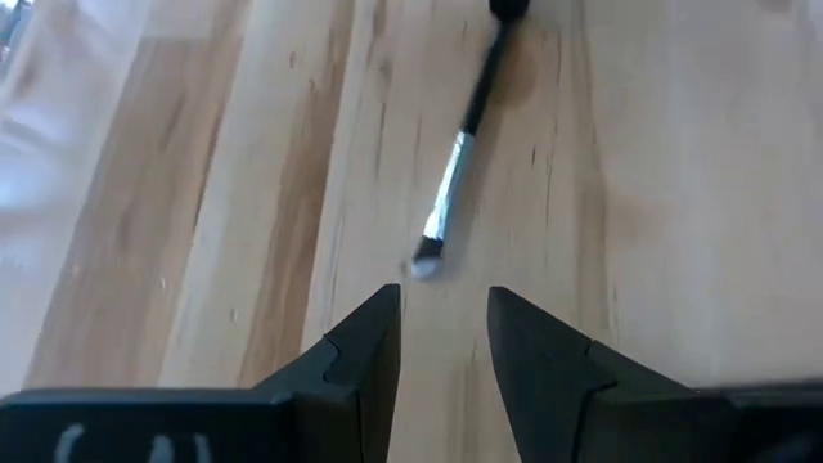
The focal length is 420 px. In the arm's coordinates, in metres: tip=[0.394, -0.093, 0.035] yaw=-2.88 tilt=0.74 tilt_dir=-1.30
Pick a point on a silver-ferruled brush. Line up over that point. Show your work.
Silver-ferruled brush: at (448, 193)
Spot straight below the gripper: (446, 326)
Gap right in the picture ≈ 0.002 m
Gap up in the picture ≈ 0.047 m
Picture right, in the arm's axes = (cos(yaw), sin(yaw)) = (cos(-2.88), sin(-2.88)) = (-0.966, -0.259)
Picture up, in the arm's axes = (-sin(yaw), cos(yaw)) = (0.259, -0.966)
Move = gap right × picture right + gap up × picture up = 0.002 × (-0.966, -0.259) + 0.047 × (0.259, -0.966) = (0.010, -0.046) m
Target = tip + move = (0.394, -0.093) + (0.010, -0.046) = (0.404, -0.139) m
Length of the move = √(0.010² + (-0.046)²) = 0.047 m
Lined up already (within 0.02 m)? 0.047 ≥ 0.02, so no
